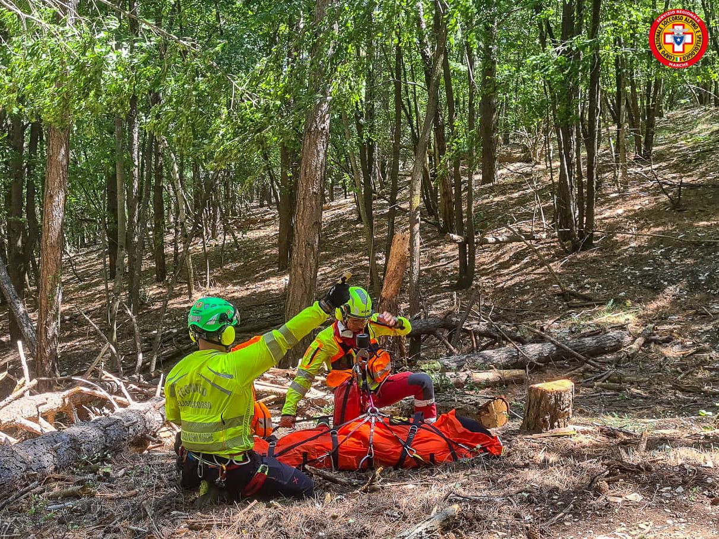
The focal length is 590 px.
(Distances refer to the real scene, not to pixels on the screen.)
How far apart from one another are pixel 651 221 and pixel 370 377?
32.8 feet

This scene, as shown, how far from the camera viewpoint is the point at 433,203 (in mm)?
17031

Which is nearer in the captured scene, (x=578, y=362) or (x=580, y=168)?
(x=578, y=362)

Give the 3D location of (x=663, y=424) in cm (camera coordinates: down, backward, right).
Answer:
(145, -552, 284)

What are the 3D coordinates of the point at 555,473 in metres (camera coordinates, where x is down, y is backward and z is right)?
(1.42, -4.09, 1.36)

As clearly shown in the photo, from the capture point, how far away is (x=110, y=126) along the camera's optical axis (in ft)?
43.6

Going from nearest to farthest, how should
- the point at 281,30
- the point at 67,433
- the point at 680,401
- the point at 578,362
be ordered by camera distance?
the point at 67,433 → the point at 680,401 → the point at 578,362 → the point at 281,30

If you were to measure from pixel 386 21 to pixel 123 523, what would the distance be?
6582mm

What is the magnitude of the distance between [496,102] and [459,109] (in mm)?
2457

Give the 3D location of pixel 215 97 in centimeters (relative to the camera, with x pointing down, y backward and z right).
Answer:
(-247, -847, -206)

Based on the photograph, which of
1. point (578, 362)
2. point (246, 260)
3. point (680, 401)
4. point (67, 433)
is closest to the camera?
point (67, 433)

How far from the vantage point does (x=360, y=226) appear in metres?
20.0

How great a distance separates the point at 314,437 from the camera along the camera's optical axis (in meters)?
4.85

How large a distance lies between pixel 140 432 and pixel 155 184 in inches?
454

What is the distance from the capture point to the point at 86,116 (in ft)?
35.1

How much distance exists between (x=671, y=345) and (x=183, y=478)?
22.6 ft

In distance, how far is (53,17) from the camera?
336 inches

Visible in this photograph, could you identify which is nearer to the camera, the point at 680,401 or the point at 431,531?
the point at 431,531

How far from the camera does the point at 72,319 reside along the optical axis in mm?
17375

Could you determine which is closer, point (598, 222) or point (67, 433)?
point (67, 433)

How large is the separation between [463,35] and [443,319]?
4.33 meters

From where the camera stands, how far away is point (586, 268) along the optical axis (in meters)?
12.0

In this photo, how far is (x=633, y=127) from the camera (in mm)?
18609
